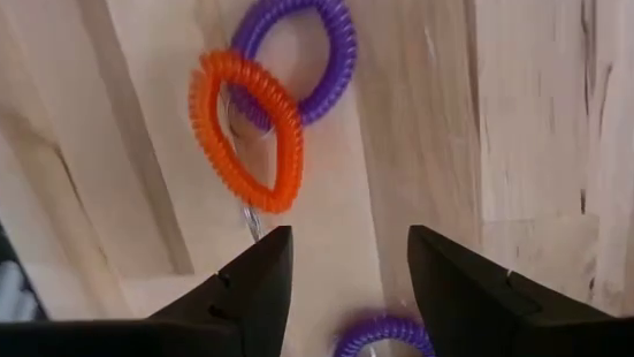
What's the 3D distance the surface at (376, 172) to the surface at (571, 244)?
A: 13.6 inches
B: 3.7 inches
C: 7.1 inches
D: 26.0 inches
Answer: B: 3.7 inches
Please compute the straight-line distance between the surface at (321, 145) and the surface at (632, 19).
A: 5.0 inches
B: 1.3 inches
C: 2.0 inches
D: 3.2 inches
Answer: A: 5.0 inches
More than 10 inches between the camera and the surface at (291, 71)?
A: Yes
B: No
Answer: B: No
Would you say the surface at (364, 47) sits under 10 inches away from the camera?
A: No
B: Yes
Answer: B: Yes
